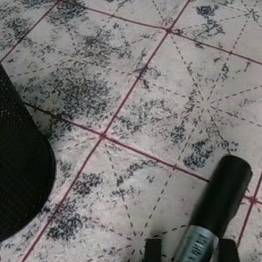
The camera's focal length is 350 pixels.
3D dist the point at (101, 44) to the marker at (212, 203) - 6 inches.
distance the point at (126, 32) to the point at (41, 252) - 7 inches.
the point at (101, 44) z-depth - 10 inches.
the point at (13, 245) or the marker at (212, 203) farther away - The point at (13, 245).
